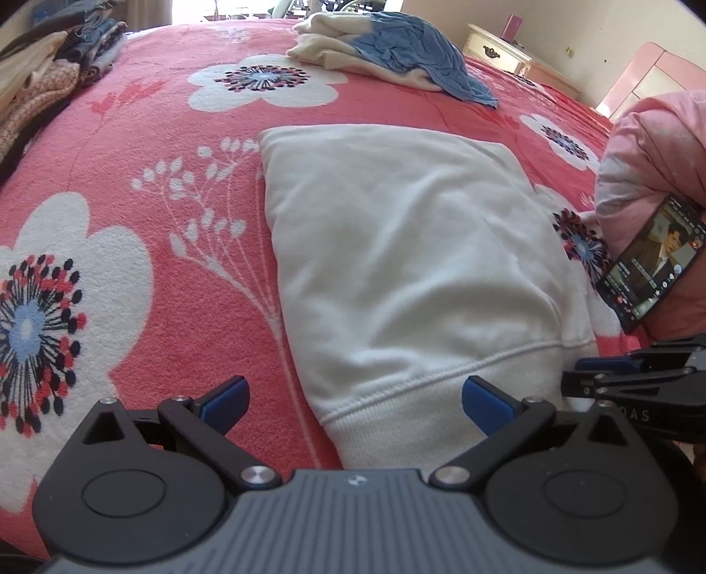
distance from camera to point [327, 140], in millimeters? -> 240 mm.
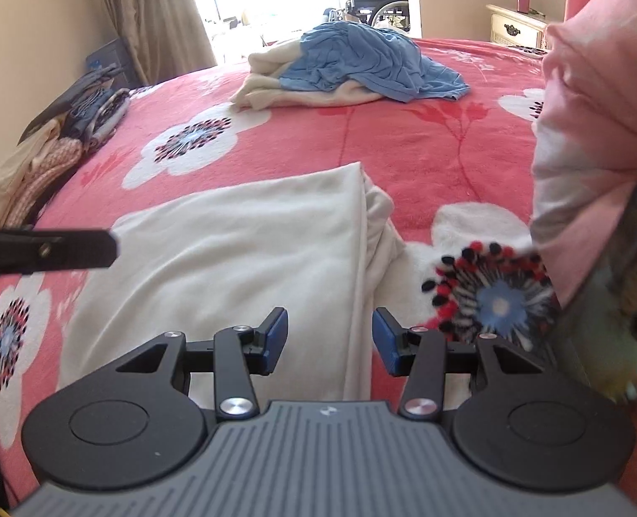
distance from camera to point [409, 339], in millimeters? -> 95 mm.
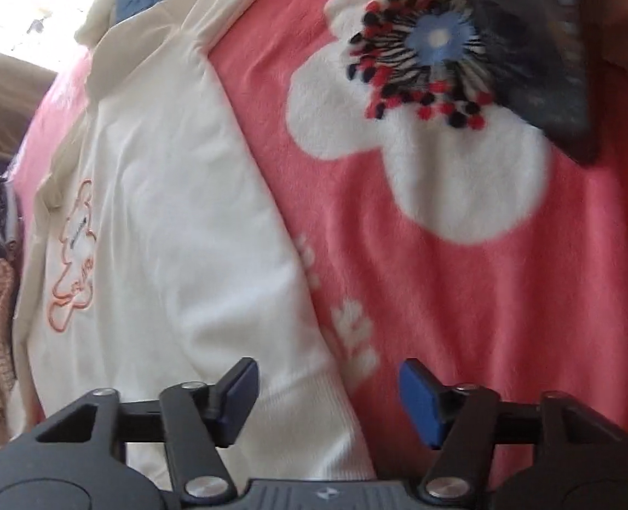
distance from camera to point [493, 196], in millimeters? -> 179 mm.
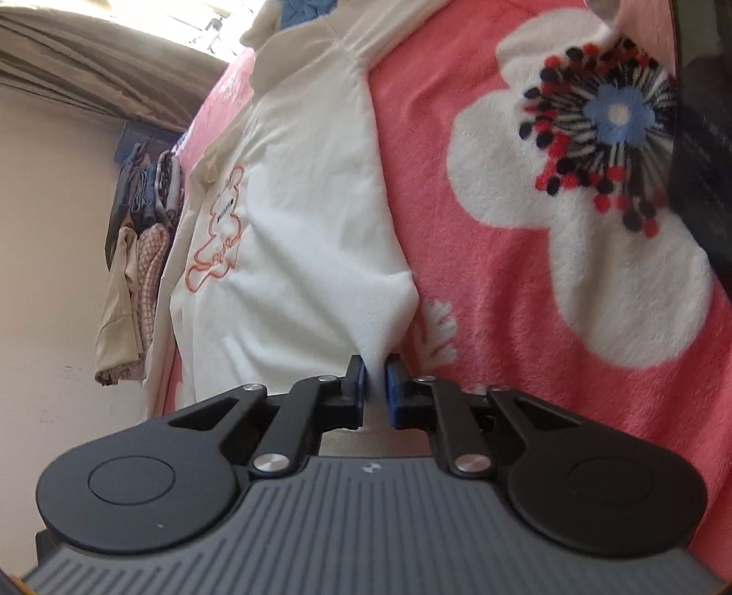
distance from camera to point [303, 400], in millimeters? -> 83 mm.
